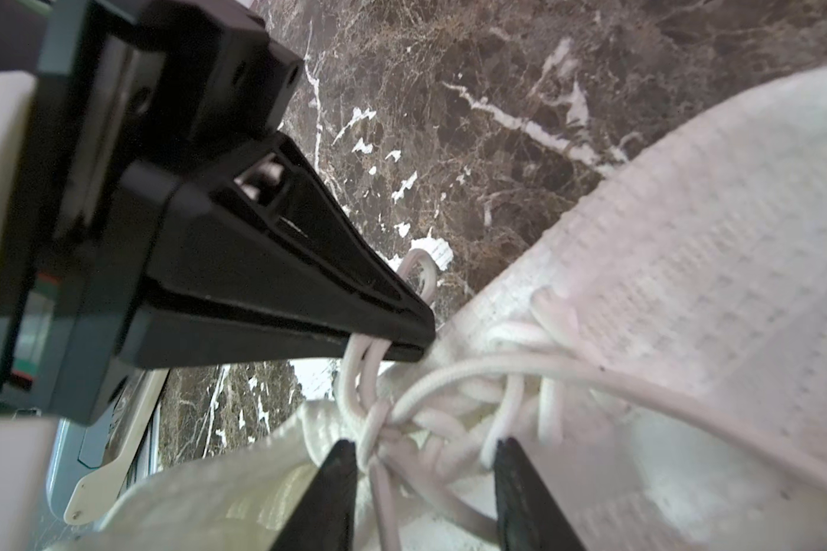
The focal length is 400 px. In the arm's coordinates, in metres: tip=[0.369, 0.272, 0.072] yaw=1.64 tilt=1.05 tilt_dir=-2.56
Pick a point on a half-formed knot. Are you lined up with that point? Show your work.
Half-formed knot: at (386, 426)
Going straight down, the gripper lands at: (431, 461)
Offset right in the image ≈ -0.011 m
Offset up in the image ≈ 0.008 m
Image right, in the arm's axes = (cos(yaw), sin(yaw)) = (cos(1.64), sin(1.64)) = (-0.069, 0.998)
Image up, in the arm's axes = (-sin(yaw), cos(yaw)) = (-0.998, -0.069)
Move = offset right · image right + offset up · image up = -0.011 · (-0.069, 0.998) + 0.008 · (-0.998, -0.069) = (-0.007, -0.012) m
Target = tip + move = (0.369, 0.272) + (-0.007, -0.012) = (0.362, 0.260) m
Length of the move = √((-0.007)² + (-0.012)²) = 0.014 m
Lined up (within 0.02 m)? 0.014 < 0.02, so yes
